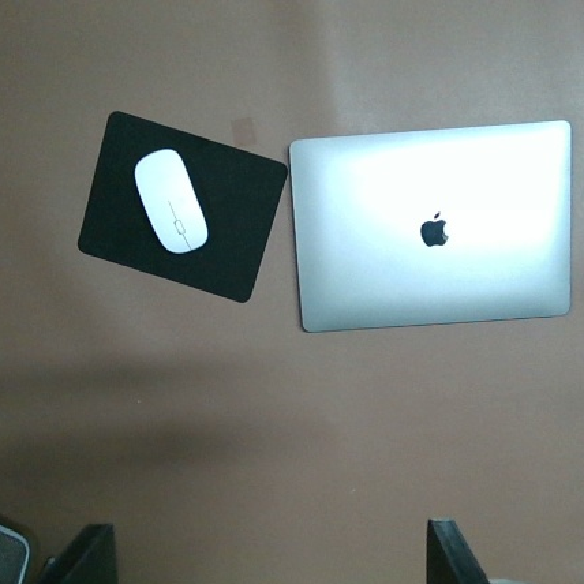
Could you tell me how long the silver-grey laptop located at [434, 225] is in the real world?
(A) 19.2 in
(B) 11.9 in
(B) 11.9 in

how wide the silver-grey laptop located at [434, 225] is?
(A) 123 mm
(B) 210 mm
(B) 210 mm

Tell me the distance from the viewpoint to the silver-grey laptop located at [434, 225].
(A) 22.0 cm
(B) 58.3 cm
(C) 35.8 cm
(B) 58.3 cm

